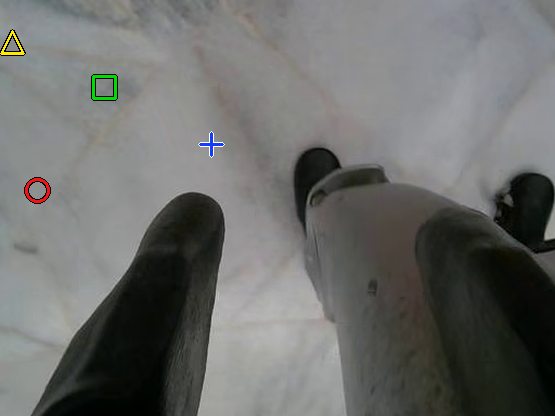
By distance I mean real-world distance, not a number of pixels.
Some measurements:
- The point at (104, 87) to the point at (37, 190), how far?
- 16.5 cm.
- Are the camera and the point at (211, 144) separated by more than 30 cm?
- Yes.
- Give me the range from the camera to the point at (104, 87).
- 57.1 cm.
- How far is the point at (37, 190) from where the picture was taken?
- 59.2 cm.
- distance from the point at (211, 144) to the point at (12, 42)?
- 27.7 cm.
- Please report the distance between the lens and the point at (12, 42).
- 55.9 cm.
